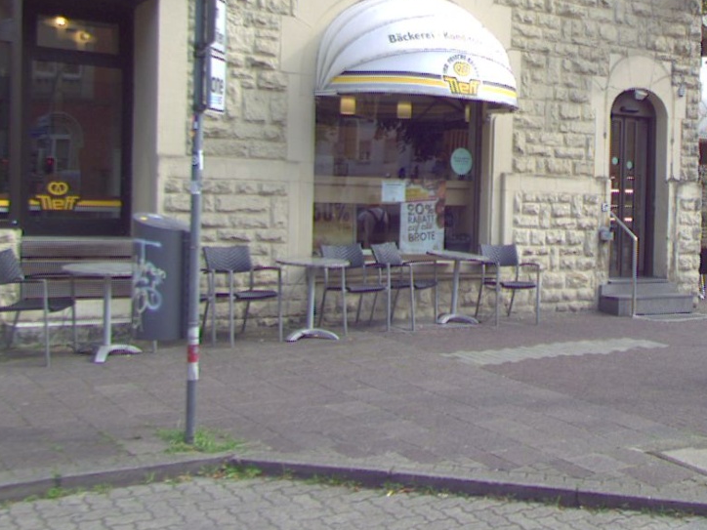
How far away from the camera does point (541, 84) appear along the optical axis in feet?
37.1

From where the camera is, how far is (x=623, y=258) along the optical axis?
13895mm

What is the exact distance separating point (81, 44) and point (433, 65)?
4911 mm

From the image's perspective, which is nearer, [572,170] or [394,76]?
[394,76]

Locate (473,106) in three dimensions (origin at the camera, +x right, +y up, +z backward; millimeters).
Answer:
(1443, 1827, -11477)

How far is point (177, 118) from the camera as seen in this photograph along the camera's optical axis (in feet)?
31.0

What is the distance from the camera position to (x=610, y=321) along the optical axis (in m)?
10.7

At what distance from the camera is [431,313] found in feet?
35.3

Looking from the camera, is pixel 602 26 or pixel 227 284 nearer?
pixel 227 284

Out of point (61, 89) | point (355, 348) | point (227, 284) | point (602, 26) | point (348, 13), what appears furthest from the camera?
point (61, 89)

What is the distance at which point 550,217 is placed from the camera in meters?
11.5

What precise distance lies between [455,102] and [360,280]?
2.61m

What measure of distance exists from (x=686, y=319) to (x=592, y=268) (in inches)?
52.2

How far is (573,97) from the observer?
1154 cm

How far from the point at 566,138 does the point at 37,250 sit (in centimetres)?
610

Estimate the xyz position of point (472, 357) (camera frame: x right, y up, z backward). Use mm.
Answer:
(1035, -768, -8330)

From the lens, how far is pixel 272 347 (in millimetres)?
8657

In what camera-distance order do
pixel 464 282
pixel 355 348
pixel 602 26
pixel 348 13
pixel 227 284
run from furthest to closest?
pixel 602 26 → pixel 464 282 → pixel 348 13 → pixel 227 284 → pixel 355 348

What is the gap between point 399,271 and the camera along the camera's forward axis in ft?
34.5

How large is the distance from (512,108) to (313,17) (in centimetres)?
241

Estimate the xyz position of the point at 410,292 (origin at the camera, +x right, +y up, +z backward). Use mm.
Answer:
(638, -290, -10614)

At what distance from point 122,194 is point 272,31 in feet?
7.14

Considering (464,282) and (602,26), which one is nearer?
(464,282)
